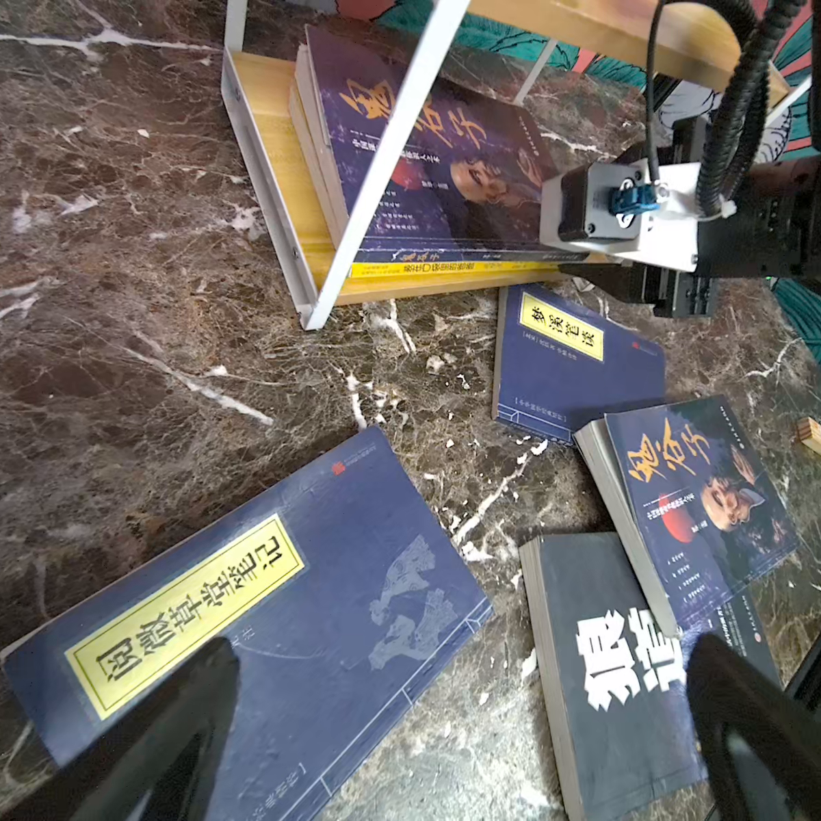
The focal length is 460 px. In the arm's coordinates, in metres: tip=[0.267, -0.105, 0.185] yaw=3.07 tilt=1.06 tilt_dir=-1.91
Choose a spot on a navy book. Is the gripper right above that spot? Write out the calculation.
Navy book: pixel (575, 366)
Going straight down, the gripper lands at: (307, 678)
Offset right in the picture ≈ 0.196 m
Offset up in the picture ≈ 0.223 m
Picture right, in the arm's axes = (cos(yaw), sin(yaw)) = (cos(3.07), sin(3.07)) = (-0.997, 0.072)
Picture up, in the arm's axes = (-sin(yaw), cos(yaw)) = (-0.072, -0.997)
Move = offset right × picture right + offset up × picture up = 0.196 × (-0.997, 0.072) + 0.223 × (-0.072, -0.997) = (-0.211, -0.208) m
Goal = tip + move = (0.267, -0.105) + (-0.211, -0.208) = (0.056, -0.313) m
Length of the move = √((-0.211)² + (-0.208)²) = 0.296 m
Lined up (within 0.02 m)? 0.296 ≥ 0.02, so no
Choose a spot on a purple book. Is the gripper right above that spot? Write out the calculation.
Purple book: pixel (461, 200)
Going straight down, the gripper lands at: (307, 678)
Offset right in the picture ≈ 0.052 m
Offset up in the picture ≈ 0.275 m
Picture right, in the arm's axes = (cos(yaw), sin(yaw)) = (cos(3.07), sin(3.07)) = (-0.997, 0.072)
Picture up, in the arm's axes = (-sin(yaw), cos(yaw)) = (-0.072, -0.997)
Move = offset right × picture right + offset up × picture up = 0.052 × (-0.997, 0.072) + 0.275 × (-0.072, -0.997) = (-0.072, -0.270) m
Goal = tip + move = (0.267, -0.105) + (-0.072, -0.270) = (0.195, -0.375) m
Length of the move = √((-0.072)² + (-0.270)²) = 0.279 m
Lined up (within 0.02 m)? 0.279 ≥ 0.02, so no
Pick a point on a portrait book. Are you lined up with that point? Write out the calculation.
Portrait book: pixel (694, 503)
Going straight down, the gripper lands at: (307, 678)
Offset right in the picture ≈ 0.293 m
Offset up in the picture ≈ 0.116 m
Picture right, in the arm's axes = (cos(yaw), sin(yaw)) = (cos(3.07), sin(3.07)) = (-0.997, 0.072)
Picture up, in the arm's axes = (-sin(yaw), cos(yaw)) = (-0.072, -0.997)
Move = offset right × picture right + offset up × picture up = 0.293 × (-0.997, 0.072) + 0.116 × (-0.072, -0.997) = (-0.300, -0.095) m
Goal = tip + move = (0.267, -0.105) + (-0.300, -0.095) = (-0.033, -0.200) m
Length of the move = √((-0.300)² + (-0.095)²) = 0.315 m
Lined up (within 0.02 m)? 0.315 ≥ 0.02, so no
